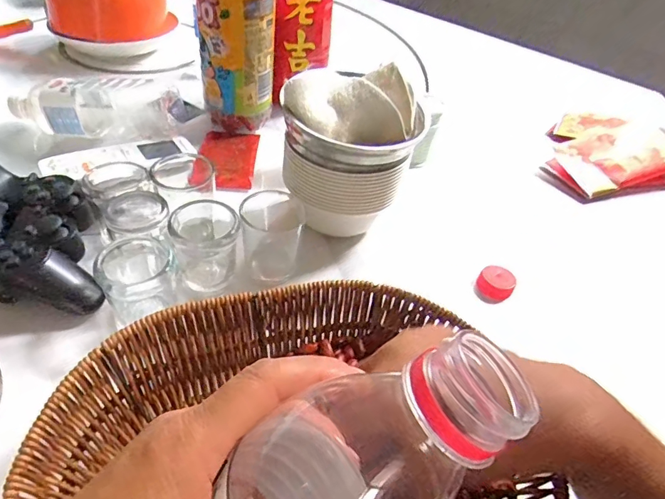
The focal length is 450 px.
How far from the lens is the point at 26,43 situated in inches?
28.48

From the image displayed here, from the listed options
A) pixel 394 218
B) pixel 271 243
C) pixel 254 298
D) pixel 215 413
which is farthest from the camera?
pixel 394 218

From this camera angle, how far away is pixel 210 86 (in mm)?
547

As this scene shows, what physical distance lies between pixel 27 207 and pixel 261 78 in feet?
0.99

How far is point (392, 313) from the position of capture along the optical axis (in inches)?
12.67

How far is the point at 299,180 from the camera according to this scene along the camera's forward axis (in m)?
0.41

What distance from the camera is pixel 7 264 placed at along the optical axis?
1.054 feet

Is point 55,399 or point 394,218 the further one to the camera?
point 394,218

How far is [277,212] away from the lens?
413mm

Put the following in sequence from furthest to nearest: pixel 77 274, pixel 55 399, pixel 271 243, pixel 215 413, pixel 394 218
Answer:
pixel 394 218 → pixel 271 243 → pixel 77 274 → pixel 55 399 → pixel 215 413

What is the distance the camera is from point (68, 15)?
663 millimetres

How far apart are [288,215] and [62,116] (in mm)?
301

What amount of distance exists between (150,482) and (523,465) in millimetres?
151

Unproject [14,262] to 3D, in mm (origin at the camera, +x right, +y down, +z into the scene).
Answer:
(-239, 10, 322)

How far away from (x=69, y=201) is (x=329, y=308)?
249 mm

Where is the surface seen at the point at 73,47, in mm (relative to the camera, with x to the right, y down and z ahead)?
(-430, -334, 719)

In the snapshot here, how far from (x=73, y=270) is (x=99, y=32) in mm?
503

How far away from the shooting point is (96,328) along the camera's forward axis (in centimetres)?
34.3

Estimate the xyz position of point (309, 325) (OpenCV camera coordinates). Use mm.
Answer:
(-16, 53, 317)

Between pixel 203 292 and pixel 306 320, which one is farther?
pixel 203 292

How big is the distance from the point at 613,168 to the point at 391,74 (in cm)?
34.4

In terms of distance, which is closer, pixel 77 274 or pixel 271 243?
pixel 77 274

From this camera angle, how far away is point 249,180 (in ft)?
1.67
